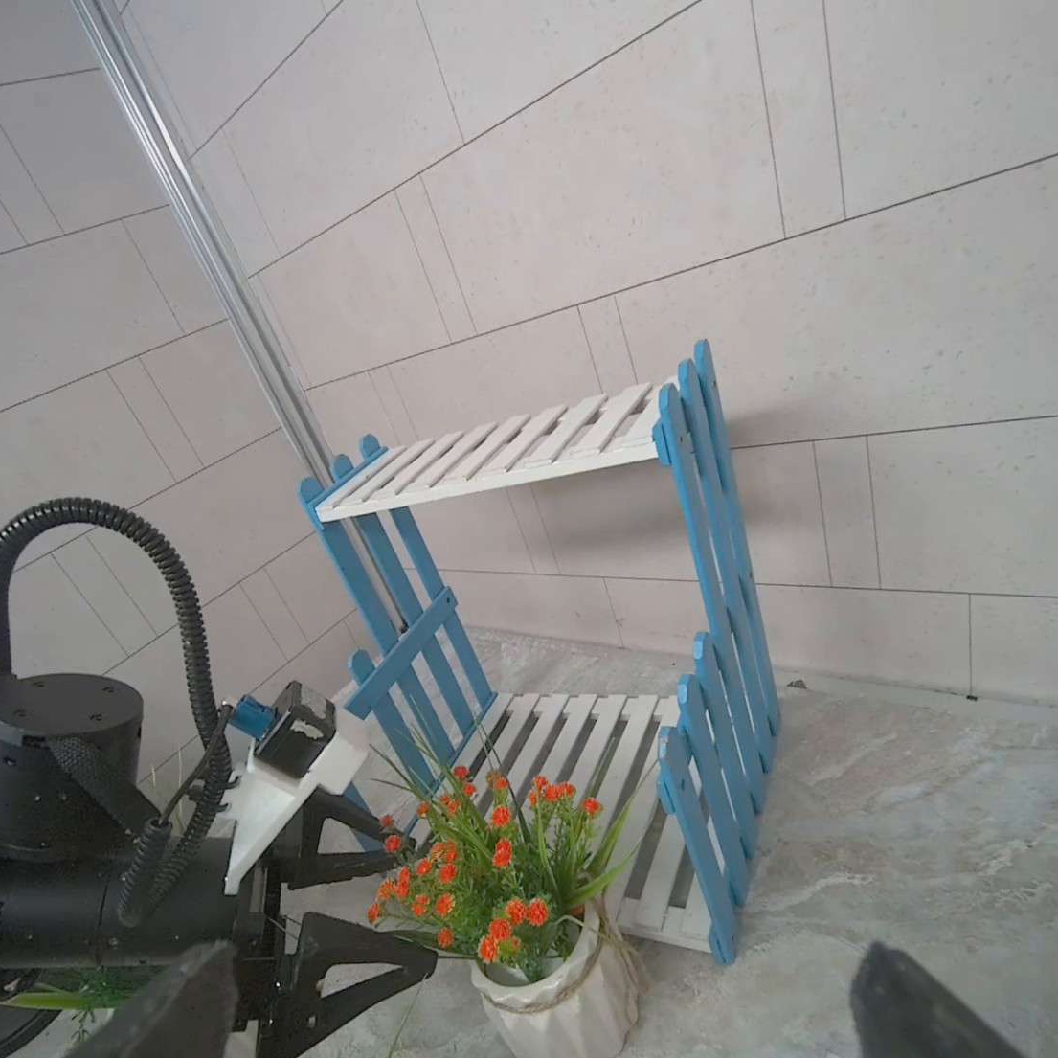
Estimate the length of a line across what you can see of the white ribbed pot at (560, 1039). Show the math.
True span ≈ 7.9 cm
Opposite edges: (501, 1034), (627, 970)
Span in the image = √((627 − 501)² + (1034 − 970)²) = 141 px
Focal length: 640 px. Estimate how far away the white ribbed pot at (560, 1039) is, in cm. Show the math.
Distance from the camera = focal length × true span ÷ span in the image = 640 × 7.9 ÷ 141 = 35.9 cm
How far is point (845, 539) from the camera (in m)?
0.513
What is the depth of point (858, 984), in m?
0.094
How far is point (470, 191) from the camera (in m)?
0.552
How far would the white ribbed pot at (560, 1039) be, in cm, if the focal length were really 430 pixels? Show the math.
Distance from the camera = focal length × true span ÷ span in the image = 430 × 7.9 ÷ 141 = 24.1 cm
